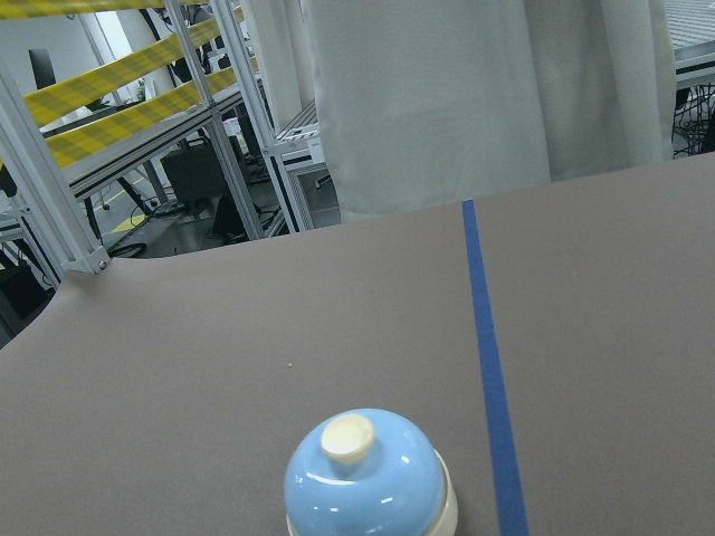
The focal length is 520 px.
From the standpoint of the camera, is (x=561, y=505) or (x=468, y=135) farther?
(x=468, y=135)

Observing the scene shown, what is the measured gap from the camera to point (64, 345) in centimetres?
44.1

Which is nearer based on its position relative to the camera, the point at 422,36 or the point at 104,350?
the point at 104,350

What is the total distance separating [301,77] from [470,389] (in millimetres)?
1289

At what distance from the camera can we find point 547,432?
0.752ft

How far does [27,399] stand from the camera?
14.93 inches

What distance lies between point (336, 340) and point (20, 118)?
378mm

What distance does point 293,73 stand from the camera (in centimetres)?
133.9

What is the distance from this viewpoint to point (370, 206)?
107.6cm

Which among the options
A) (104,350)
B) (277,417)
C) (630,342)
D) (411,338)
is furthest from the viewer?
(104,350)

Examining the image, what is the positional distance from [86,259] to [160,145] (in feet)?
4.616

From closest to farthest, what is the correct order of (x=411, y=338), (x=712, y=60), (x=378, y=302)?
(x=411, y=338), (x=378, y=302), (x=712, y=60)

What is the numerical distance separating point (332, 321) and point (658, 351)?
7.82 inches

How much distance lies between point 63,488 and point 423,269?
26.8 cm

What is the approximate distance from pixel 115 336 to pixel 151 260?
5.61 inches

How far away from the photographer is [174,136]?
190.4 cm

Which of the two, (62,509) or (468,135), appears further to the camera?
(468,135)

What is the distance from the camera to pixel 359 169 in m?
1.045

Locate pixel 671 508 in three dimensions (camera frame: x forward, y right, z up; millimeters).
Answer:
(184, 113, -85)

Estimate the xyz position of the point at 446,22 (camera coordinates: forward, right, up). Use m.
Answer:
(0.901, 0.154, 0.431)

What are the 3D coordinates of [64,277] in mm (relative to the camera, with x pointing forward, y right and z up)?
(529, -299, -7)

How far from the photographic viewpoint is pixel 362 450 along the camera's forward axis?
0.184m

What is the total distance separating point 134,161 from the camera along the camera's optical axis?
1.656 metres
